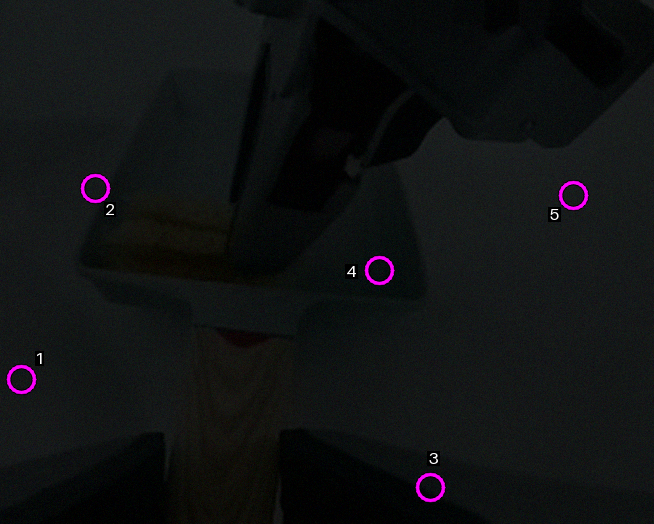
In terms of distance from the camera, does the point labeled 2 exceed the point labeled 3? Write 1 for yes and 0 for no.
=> 1
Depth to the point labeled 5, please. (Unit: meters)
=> 0.329
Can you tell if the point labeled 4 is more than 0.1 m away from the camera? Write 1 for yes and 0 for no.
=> 1
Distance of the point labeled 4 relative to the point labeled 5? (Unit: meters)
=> 0.213
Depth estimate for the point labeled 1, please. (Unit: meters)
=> 0.121
